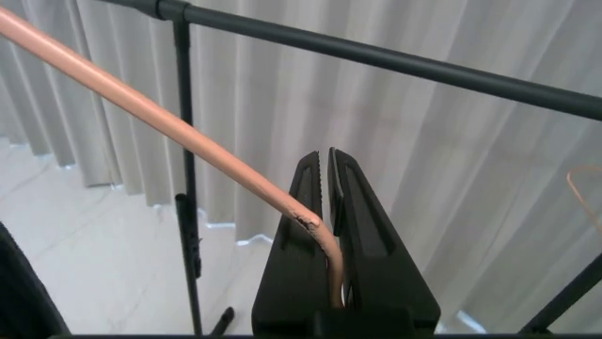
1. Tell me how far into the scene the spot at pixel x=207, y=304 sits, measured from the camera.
Approximately 1227 millimetres
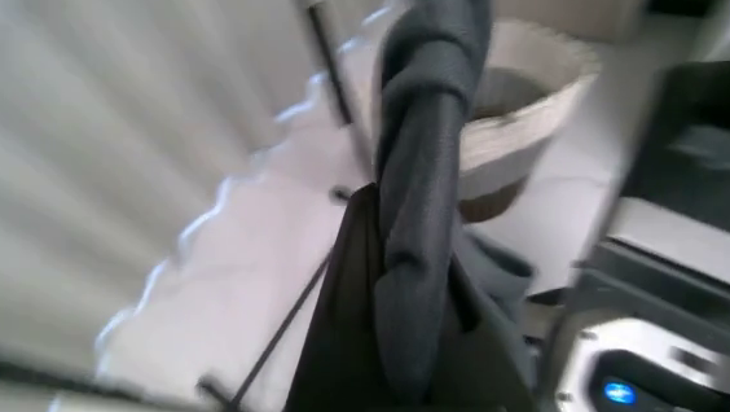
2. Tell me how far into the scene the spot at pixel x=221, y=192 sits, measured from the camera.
Approximately 1514 millimetres
